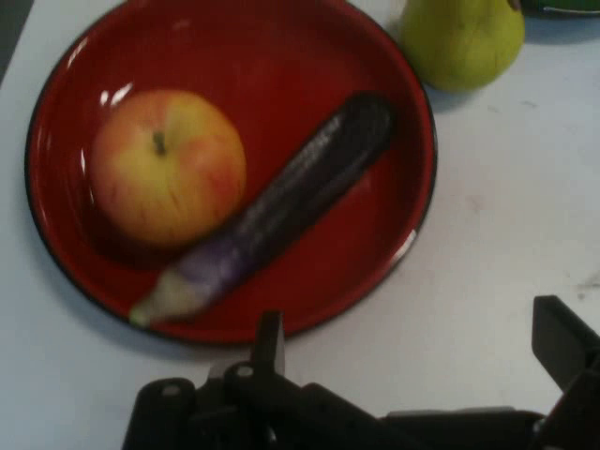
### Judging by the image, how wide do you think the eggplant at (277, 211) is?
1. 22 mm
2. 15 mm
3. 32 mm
3.

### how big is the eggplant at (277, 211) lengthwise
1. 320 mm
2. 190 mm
2.

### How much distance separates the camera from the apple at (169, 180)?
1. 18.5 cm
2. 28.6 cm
2.

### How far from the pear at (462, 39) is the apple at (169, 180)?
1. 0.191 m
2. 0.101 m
1.

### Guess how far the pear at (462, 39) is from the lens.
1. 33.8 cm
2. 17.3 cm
1.

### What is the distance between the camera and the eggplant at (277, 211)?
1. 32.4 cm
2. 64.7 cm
1.

